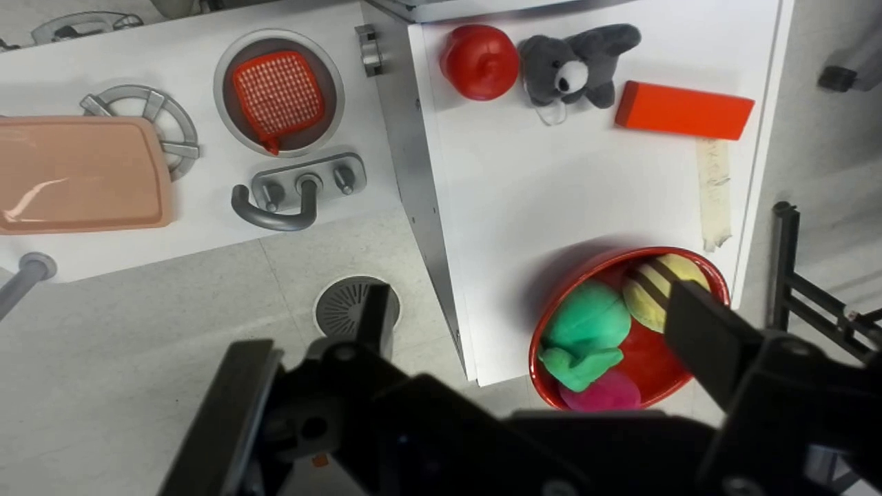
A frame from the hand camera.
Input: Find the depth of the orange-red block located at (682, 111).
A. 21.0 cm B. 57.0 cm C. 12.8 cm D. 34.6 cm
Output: D.
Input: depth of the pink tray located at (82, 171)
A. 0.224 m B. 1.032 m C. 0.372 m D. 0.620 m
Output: D.
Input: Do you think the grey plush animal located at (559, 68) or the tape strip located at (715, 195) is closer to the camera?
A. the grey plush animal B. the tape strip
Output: A.
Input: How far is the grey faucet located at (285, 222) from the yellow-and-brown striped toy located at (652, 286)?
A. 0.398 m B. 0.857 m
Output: A.
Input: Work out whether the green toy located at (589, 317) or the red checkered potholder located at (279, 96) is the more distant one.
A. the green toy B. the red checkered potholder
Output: B.
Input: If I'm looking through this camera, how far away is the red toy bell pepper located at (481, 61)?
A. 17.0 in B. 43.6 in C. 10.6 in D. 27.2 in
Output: C.
